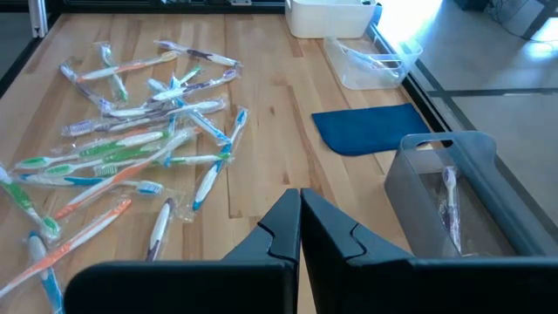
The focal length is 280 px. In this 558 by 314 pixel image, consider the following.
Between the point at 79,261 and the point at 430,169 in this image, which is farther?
the point at 430,169

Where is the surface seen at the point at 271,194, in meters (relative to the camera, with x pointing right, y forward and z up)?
(-0.008, 0.388, -0.054)

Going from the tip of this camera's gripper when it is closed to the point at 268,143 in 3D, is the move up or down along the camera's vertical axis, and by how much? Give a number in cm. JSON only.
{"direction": "up", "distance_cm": 3.5}

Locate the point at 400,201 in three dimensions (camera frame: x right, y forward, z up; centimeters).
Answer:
(16.2, 37.1, -6.1)

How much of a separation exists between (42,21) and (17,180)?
41.0 centimetres

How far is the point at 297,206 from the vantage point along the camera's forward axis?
8.8 cm

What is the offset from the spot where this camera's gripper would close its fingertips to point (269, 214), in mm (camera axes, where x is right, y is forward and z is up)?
(-13, -28, 1)

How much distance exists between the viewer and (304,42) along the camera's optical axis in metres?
0.651

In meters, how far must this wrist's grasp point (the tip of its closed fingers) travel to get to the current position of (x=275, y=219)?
0.033

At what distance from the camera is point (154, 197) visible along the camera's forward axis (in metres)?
0.368

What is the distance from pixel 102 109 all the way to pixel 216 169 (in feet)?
0.723

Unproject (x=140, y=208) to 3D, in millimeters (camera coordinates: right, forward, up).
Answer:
(-172, 356, -69)

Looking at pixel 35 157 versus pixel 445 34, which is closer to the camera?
pixel 35 157

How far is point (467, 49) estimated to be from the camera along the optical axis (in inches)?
94.96

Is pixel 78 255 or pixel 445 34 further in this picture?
pixel 445 34

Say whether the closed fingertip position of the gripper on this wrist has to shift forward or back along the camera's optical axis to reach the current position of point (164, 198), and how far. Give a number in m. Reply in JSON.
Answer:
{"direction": "forward", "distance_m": 0.260}

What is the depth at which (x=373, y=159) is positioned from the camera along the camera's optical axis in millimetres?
443

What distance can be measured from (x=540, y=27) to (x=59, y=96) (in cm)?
360.1

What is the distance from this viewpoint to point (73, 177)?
36.7 centimetres

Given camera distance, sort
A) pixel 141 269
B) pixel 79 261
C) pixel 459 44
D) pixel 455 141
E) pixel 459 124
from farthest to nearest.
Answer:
pixel 459 44
pixel 459 124
pixel 455 141
pixel 79 261
pixel 141 269

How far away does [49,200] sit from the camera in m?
0.352

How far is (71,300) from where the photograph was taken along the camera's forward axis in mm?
35

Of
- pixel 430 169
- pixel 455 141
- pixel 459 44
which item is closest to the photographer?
pixel 455 141

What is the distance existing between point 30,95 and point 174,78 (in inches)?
9.46

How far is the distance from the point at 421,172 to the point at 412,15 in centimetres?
295.6

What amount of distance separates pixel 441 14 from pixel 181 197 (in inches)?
132.83

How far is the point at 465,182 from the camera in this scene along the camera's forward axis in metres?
0.413
